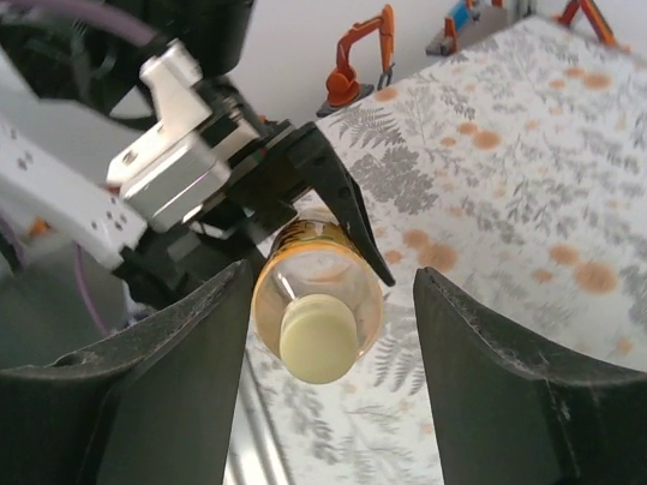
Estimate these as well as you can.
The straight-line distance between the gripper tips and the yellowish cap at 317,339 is 3.8 cm.
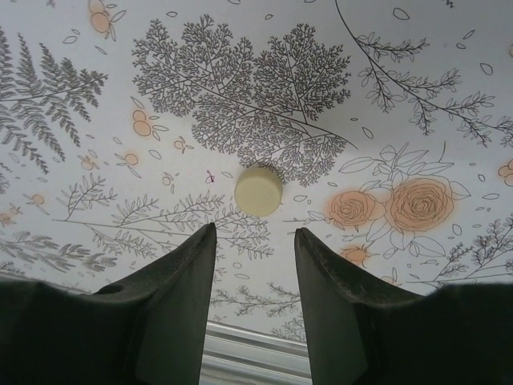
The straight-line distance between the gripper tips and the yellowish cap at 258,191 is 4.8 cm.
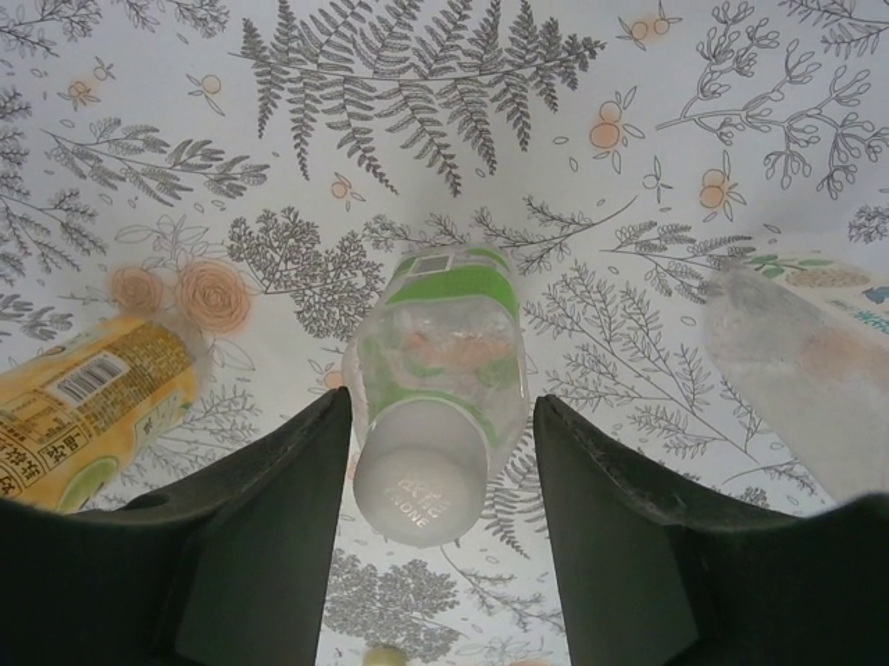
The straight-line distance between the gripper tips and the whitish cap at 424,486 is 2.9 cm.
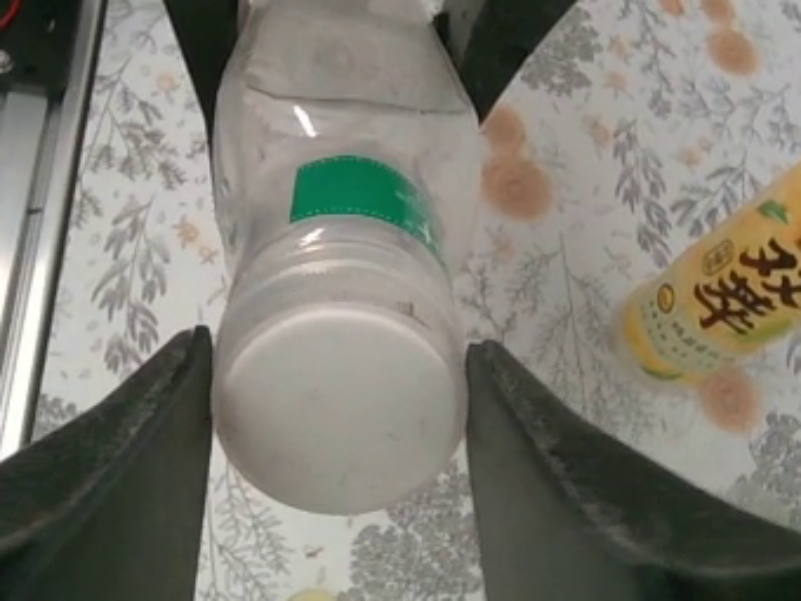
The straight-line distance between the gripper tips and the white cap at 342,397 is 1.3 cm.
